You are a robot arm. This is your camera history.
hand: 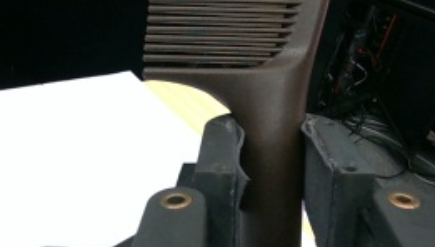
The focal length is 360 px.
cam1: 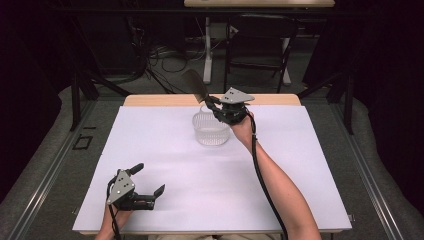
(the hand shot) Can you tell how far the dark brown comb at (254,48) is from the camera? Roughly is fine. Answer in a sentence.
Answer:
I'd say 9 cm.
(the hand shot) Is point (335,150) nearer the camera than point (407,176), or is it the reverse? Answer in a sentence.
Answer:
Pretty sure it's point (335,150).
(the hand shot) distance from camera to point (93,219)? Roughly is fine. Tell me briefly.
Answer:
31 cm.
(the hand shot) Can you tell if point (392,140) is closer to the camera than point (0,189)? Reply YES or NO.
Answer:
NO.
